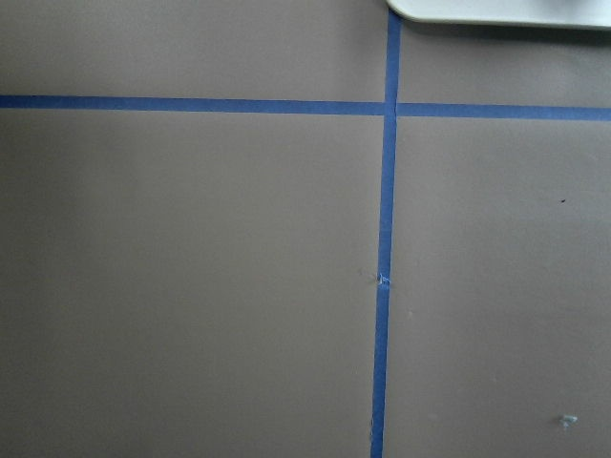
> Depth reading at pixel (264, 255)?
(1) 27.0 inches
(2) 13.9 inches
(2) 13.9 inches
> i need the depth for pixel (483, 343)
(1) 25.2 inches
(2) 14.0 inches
(2) 14.0 inches
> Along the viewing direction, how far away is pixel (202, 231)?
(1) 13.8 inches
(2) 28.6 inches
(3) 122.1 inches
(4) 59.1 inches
(1) 13.8 inches
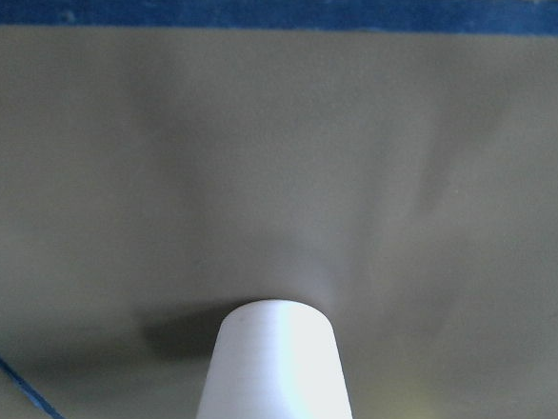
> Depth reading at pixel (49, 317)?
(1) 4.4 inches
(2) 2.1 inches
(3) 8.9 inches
(3) 8.9 inches
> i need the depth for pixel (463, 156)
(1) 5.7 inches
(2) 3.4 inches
(1) 5.7 inches
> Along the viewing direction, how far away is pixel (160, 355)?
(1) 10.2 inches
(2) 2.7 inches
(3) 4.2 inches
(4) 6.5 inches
(1) 10.2 inches
